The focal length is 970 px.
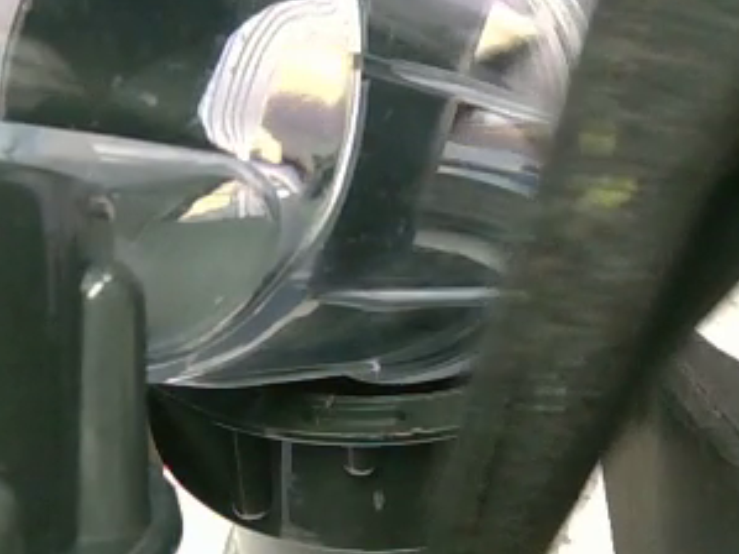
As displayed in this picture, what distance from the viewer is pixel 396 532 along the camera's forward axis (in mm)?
106

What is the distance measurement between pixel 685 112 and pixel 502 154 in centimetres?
3.9

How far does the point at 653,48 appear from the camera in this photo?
5.3cm

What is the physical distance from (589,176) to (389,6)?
0.04 m

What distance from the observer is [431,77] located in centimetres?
8.8

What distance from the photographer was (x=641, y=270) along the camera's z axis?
6.2 cm

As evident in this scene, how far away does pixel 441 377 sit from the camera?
100 millimetres

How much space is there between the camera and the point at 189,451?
109 millimetres

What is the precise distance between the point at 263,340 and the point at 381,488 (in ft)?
0.07

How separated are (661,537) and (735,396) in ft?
0.07

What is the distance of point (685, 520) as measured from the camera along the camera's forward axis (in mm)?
95

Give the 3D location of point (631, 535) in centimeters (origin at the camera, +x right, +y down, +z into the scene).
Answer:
(3.2, 3.1, 11.9)

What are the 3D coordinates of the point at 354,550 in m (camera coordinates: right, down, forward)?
(-0.001, 0.029, 0.108)

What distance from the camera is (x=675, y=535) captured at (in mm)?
99

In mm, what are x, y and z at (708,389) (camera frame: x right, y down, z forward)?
(34, 11, 98)

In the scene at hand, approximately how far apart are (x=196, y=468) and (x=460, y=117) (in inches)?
1.91

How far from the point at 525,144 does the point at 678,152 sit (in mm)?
39

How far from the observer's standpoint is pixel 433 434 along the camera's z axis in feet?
0.33
